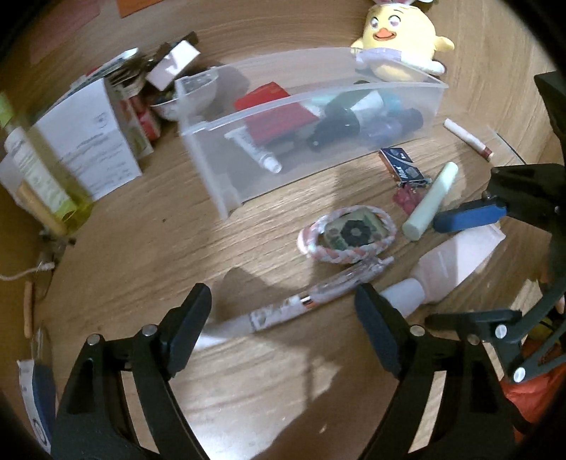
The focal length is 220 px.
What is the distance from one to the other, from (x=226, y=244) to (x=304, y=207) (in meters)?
0.063

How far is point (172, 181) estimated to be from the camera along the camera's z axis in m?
0.200

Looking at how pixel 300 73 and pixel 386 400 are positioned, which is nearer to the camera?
pixel 386 400

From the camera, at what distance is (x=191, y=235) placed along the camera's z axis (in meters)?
0.159

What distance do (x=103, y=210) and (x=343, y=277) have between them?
26.3cm

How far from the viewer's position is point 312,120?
0.131 metres

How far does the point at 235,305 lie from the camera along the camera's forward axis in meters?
0.127

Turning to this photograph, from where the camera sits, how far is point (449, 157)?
0.602ft

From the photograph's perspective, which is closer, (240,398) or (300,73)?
(240,398)

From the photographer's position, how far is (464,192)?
15.5 centimetres

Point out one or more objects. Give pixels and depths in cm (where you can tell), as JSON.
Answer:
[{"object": "small card", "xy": [350, 234], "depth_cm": 13.1}, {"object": "pink tube", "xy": [456, 258], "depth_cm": 10.9}, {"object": "pale green stick", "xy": [430, 202], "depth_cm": 13.6}, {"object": "patterned pen", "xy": [311, 301], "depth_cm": 11.3}, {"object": "white stick", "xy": [467, 140]}, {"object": "yellow plush chick", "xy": [400, 39]}]

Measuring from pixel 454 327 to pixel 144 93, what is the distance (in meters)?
0.380

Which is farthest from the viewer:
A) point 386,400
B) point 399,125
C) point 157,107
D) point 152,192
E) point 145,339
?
point 157,107

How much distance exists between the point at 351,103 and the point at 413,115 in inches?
3.59

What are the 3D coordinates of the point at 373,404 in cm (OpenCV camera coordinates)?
(5.0, 9.7, 8.4)

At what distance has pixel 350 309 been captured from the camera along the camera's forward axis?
11.8cm

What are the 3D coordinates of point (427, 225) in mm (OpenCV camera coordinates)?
(104, -3, 131)

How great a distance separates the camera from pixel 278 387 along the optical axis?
0.097 m
